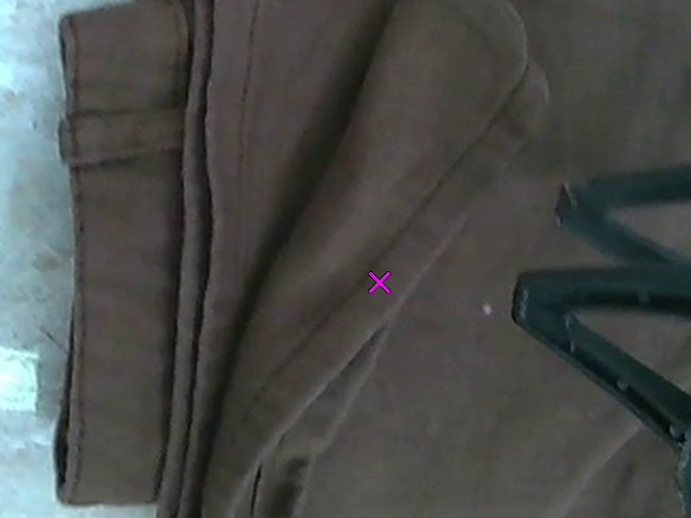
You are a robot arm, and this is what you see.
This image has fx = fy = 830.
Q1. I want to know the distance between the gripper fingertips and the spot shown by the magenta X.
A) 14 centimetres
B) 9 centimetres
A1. A

